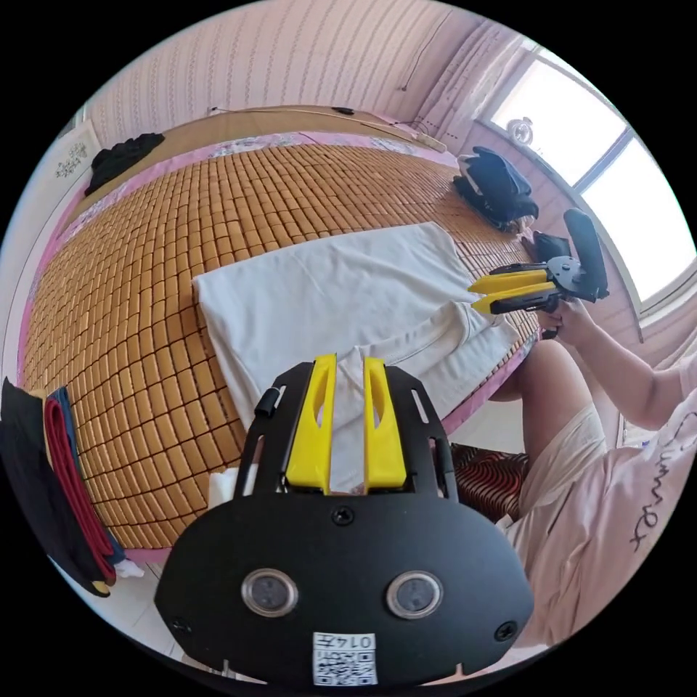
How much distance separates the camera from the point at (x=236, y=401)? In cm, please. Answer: 18.2 cm
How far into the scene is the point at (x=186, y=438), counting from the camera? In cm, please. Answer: 16.3 cm
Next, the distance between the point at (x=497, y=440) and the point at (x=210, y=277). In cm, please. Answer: 164.7 cm
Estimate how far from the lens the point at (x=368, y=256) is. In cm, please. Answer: 27.5 cm
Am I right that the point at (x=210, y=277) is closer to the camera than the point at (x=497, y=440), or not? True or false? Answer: true
